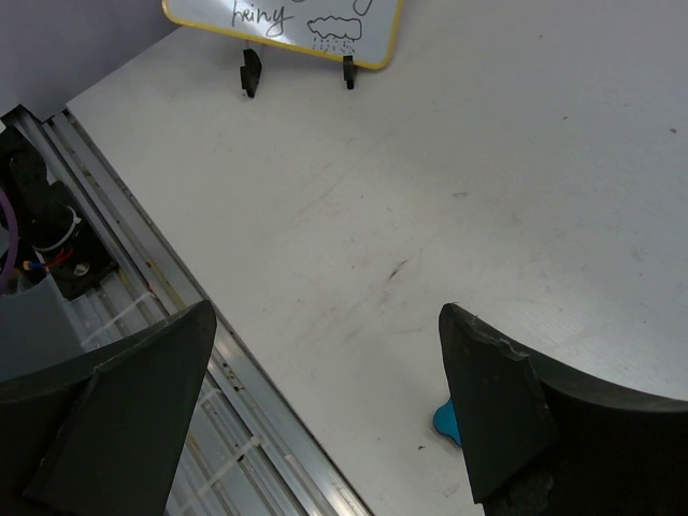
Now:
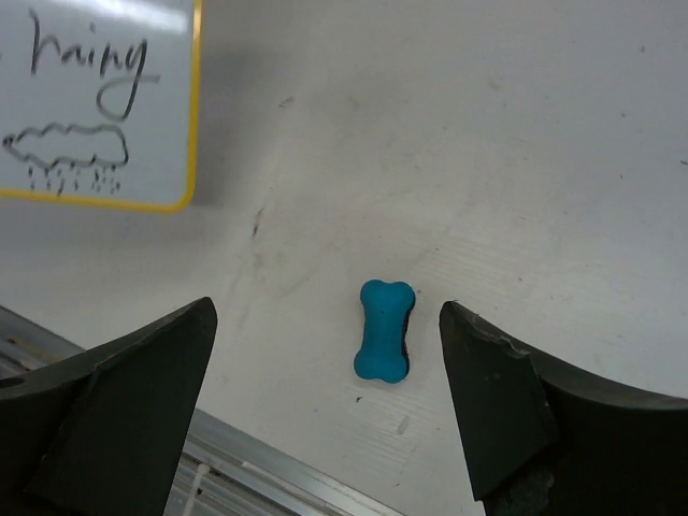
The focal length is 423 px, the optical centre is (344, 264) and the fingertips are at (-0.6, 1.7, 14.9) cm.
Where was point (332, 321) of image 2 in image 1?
[426, 373]
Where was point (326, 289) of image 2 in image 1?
[432, 345]
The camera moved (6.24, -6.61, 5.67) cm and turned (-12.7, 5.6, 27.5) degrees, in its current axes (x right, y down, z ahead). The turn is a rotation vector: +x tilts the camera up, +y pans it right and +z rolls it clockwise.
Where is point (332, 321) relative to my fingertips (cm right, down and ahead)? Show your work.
Match in image 1: (426, 373)
Lens distortion: small
Corrected for the turn = (426, 373) rotated by (12.7, -5.6, -27.5) degrees = (401, 241)
Disparity in y = 241 − 321 = -80 px
Pixels from centre = 241 − 264 = -23 px
Depth = (focal length × move down − pixels from centre × move ahead) / disparity = (423 × (-6.61) − (-23) × 5.67) / (-80) = (-2796.03 − (-130.41)) / (-80) = -2665.62 / (-80) = 33.3 cm
Right of the camera = (x − centre x) × depth / focal length = (332 − 344) × 33.3 / 423 = -0.9 cm
Down from the camera = (y − centre y) × depth / focal length = (321 − 264) × 33.3 / 423 = 4.5 cm
From the fingertips = (right, down, depth) − fingertips = (-0.9, 4.5, 33.3) − (-0.6, 1.7, 14.9) = (-0.3, 2.8, 18.4) cm
Between the fingers? no
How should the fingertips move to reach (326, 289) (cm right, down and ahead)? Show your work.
Match in image 1: (432, 345)
Lens distortion: small
Corrected for the turn = (432, 345) rotated by (12.7, -5.6, -27.5) degrees = (395, 214)
Disparity in y = 214 − 289 = -75 px
Pixels from centre = 214 − 264 = -50 px
Depth = (focal length × move down − pixels from centre × move ahead) / disparity = (423 × (-6.61) − (-50) × 5.67) / (-75) = (-2796.03 − (-283.5)) / (-75) = -2512.53 / (-75) = 33.5 cm
Right of the camera = (x − centre x) × depth / focal length = (326 − 344) × 33.5 / 423 = -1.4 cm
Down from the camera = (y − centre y) × depth / focal length = (289 − 264) × 33.5 / 423 = 2.0 cm
From the fingertips = (right, down, depth) − fingertips = (-1.4, 2.0, 33.5) − (-0.6, 1.7, 14.9) = (-0.8, 0.3, 18.6) cm
Between the fingers? no
